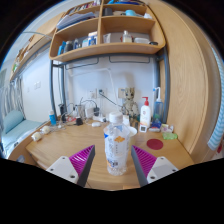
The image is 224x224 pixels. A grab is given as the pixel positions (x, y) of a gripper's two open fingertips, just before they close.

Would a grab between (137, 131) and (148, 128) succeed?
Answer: No

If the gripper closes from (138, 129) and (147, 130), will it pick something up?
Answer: Yes

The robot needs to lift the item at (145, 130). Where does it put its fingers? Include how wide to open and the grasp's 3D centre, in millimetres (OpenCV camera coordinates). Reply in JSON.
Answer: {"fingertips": [[136, 128], [149, 131]], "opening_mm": 82, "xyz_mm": [179, 109, 482]}

